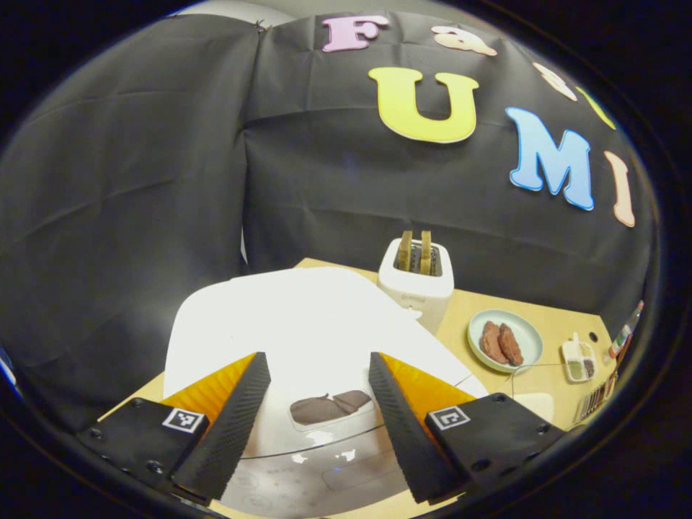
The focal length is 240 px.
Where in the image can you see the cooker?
(299,324)

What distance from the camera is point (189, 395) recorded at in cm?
7.3

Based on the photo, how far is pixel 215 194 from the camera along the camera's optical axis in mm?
691

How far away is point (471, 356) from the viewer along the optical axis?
399 mm

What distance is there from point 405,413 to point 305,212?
2.510 ft

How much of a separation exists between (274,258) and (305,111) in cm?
65.8

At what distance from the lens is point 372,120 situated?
1.894 feet

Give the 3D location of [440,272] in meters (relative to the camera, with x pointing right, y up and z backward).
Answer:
(0.180, -0.027, -0.408)

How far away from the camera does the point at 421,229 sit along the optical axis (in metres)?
0.673

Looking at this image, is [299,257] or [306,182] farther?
[299,257]

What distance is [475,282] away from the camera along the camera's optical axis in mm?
668

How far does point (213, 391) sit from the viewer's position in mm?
84

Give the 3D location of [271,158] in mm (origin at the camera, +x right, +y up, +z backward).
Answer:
(-259, 419, -731)

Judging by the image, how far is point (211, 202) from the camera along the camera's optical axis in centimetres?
68.9

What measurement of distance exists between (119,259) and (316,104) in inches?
33.52

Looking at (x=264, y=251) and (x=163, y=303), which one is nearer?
(x=163, y=303)

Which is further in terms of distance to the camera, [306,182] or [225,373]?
[306,182]

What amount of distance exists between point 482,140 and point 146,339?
132.9cm
